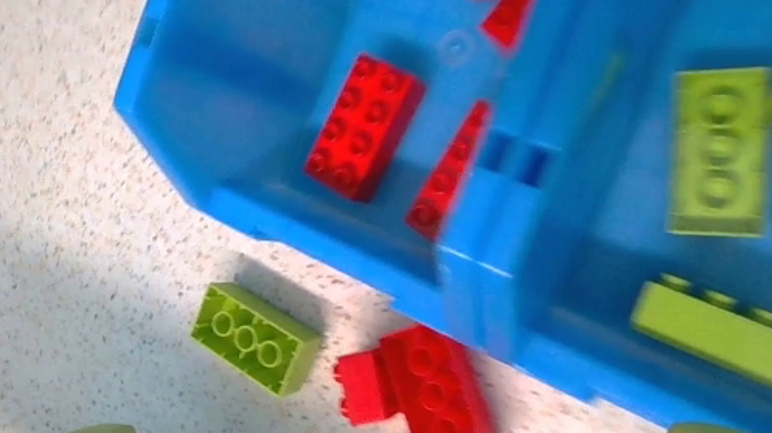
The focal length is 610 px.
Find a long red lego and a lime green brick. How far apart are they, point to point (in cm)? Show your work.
Long red lego: at (362, 132), depth ~ 28.2 cm
Lime green brick: at (721, 106), depth ~ 23.5 cm
Difference across the image ~ 14.2 cm
Depth difference = 28.2 - 23.5 = 4.7 cm
Total distance = sqrt(difference across the image**2 + depth difference**2) = sqrt(14.2**2 + 4.7**2) = 15.0 cm
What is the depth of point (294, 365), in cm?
29.5
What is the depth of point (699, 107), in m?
0.239
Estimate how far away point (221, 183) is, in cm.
27.8
